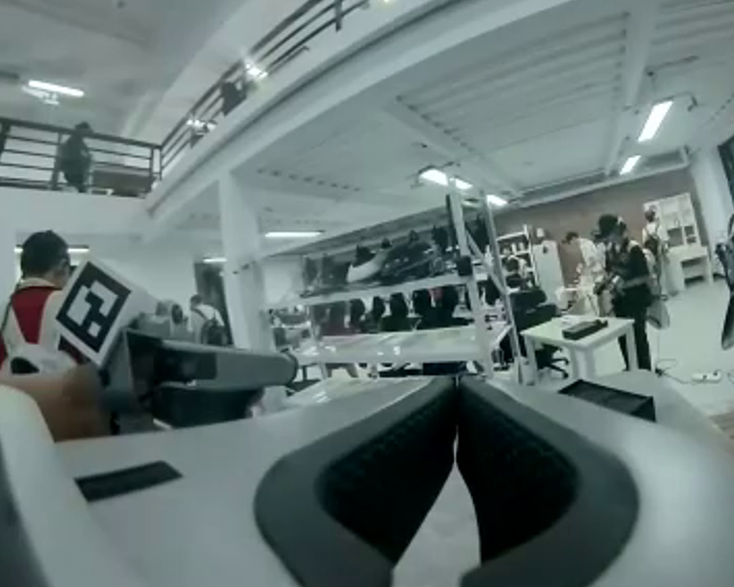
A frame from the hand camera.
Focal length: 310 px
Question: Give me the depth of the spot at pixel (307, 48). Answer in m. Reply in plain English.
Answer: The depth at the spot at pixel (307, 48) is 2.36 m.

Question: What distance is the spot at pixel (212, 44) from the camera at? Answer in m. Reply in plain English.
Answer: The estimated depth of the spot at pixel (212, 44) from the camera is 3.86 m.

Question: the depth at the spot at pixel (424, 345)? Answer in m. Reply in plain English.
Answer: Looking through the camera, the spot at pixel (424, 345) is about 2.07 m away.

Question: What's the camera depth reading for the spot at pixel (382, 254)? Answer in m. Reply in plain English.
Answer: The estimated depth of the spot at pixel (382, 254) from the camera is 2.10 m.

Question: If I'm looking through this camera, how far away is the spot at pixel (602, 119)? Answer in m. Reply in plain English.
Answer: The estimated depth of the spot at pixel (602, 119) from the camera is 2.65 m.

